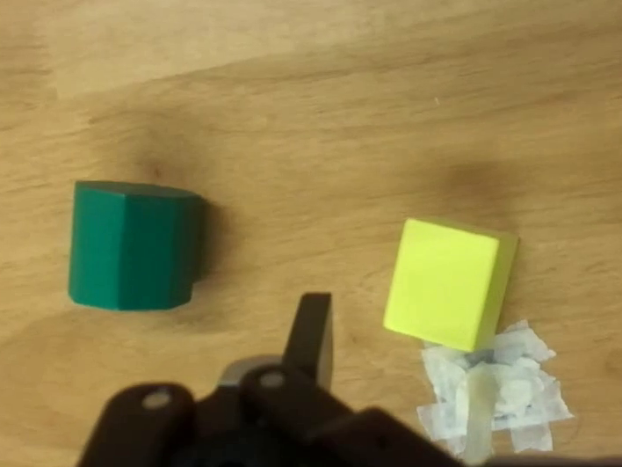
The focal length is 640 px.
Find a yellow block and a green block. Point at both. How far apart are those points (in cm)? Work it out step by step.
Yellow block: pixel (442, 283), depth ≈ 18.5 cm
Green block: pixel (133, 246), depth ≈ 19.9 cm
Gap across the image ≈ 9.5 cm
Depth gap = 19.9 - 18.5 = 1.4 cm
Total distance = √(gap across the image² + depth gap²) = √(9.5² + 1.4²) = 9.6 cm
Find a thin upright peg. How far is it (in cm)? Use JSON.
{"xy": [479, 416], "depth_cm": 21.1}
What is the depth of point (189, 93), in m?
0.228
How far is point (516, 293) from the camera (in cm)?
21.1
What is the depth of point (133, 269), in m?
0.201
